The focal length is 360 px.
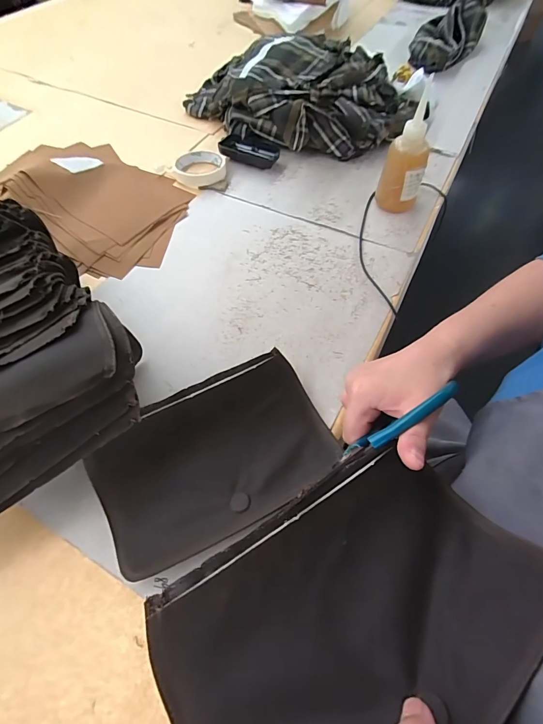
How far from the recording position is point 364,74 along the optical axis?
0.686 metres

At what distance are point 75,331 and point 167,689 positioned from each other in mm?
254

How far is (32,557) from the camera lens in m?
0.327

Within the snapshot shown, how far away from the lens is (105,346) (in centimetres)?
30.4

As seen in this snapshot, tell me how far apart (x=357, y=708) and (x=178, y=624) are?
0.105 m

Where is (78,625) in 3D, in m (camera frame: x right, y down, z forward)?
(-0.159, 0.217, 0.300)

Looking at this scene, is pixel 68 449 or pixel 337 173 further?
pixel 337 173

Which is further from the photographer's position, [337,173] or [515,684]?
[337,173]

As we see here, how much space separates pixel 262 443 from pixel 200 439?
6.2cm

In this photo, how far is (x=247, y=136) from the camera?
672mm

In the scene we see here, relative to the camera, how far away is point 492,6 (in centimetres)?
116.1

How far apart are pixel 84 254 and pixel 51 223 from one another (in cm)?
6.9

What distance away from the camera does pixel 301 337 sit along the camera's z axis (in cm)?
45.7

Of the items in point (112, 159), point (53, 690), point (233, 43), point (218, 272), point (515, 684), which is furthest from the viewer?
point (233, 43)

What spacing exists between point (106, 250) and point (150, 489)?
13.84 inches

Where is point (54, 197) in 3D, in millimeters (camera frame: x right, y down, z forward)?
(-316, -239, 531)

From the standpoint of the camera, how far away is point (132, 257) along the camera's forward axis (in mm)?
524

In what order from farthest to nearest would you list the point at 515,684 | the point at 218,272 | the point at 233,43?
1. the point at 233,43
2. the point at 218,272
3. the point at 515,684

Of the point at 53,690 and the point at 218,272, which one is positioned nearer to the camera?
the point at 53,690

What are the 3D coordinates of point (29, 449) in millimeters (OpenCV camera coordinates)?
(-200, 72, 300)

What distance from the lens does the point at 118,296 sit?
492 mm

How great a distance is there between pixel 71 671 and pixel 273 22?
1.349 metres

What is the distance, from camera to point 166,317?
478 millimetres
